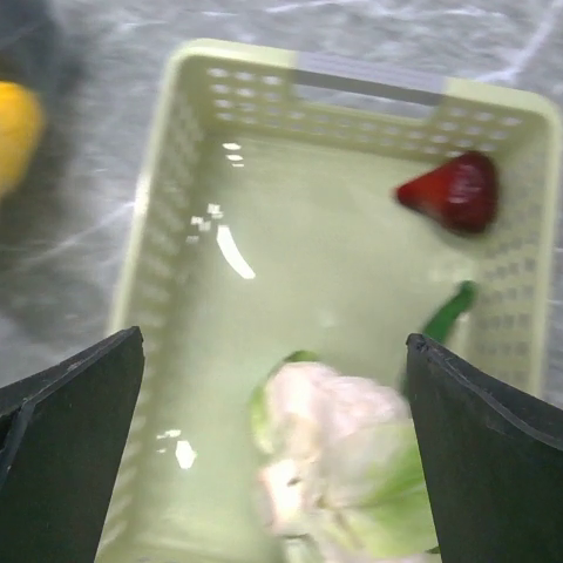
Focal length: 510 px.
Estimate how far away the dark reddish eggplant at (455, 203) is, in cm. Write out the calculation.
Physical size ≈ 4.6 cm
Edges: (437, 167), (472, 235)
Size in the image = √((472 − 437)² + (235 − 167)²) = 76 px
Depth = focal length × physical size / size in the image = 510 × 4.6 / 76 = 30.9 cm
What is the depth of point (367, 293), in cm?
33.1
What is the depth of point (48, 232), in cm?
33.3
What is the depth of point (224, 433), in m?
0.32
